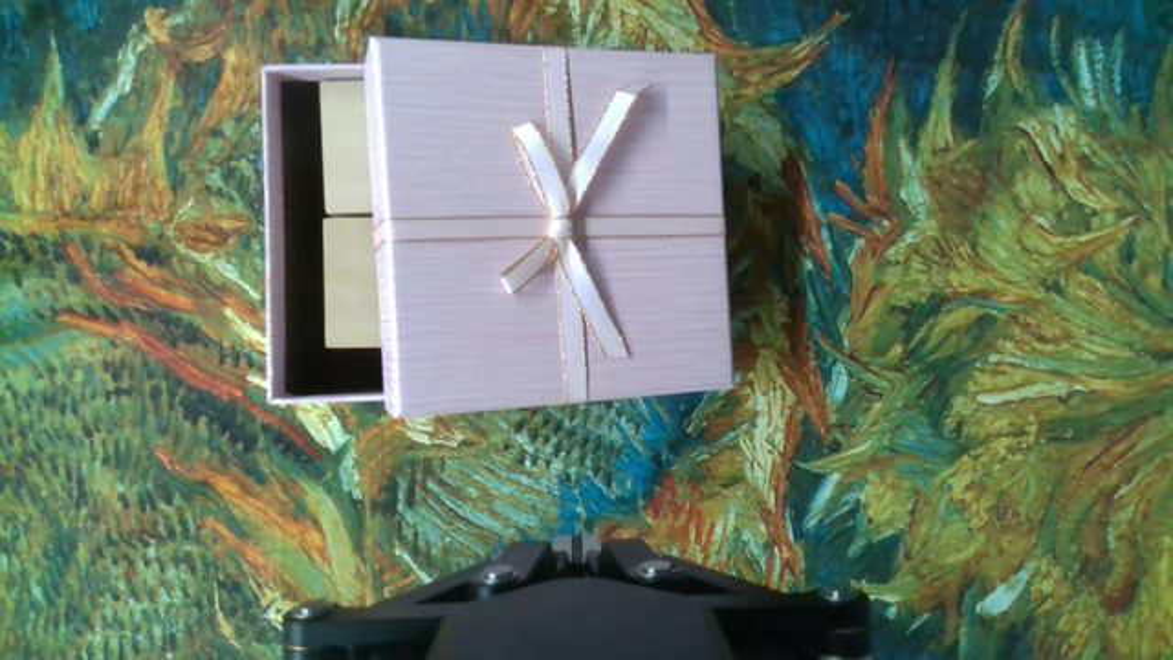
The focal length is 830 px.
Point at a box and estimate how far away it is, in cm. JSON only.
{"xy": [495, 330], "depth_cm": 33.6}
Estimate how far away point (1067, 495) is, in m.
0.422
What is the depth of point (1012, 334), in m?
0.424
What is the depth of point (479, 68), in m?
0.336
